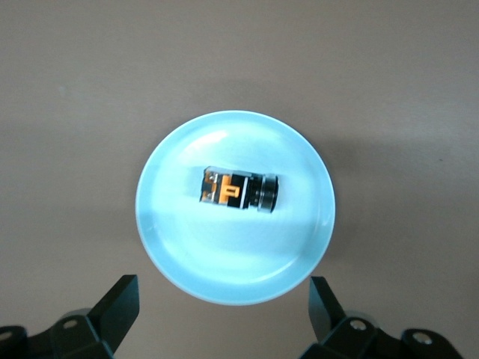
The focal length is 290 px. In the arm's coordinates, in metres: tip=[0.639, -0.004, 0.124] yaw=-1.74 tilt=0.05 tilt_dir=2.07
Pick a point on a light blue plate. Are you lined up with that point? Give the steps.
Light blue plate: at (227, 254)
Going straight down, the gripper lands at: (236, 230)
Error right in the picture ≈ -0.010 m
Error up in the picture ≈ -0.024 m
Picture right, in the arm's axes = (cos(yaw), sin(yaw)) = (cos(-1.74), sin(-1.74)) = (-0.168, -0.986)
Picture up, in the arm's axes = (-sin(yaw), cos(yaw)) = (0.986, -0.168)
Move = error right · picture right + error up · picture up = -0.010 · (-0.168, -0.986) + (-0.024) · (0.986, -0.168) = (-0.022, 0.014) m
Target = tip + move = (0.639, -0.004) + (-0.022, 0.014) = (0.617, 0.010) m
Distance to move = √((-0.022)² + 0.014²) = 0.026 m
Lined up (within 0.02 m)? 0.026 ≥ 0.02, so no
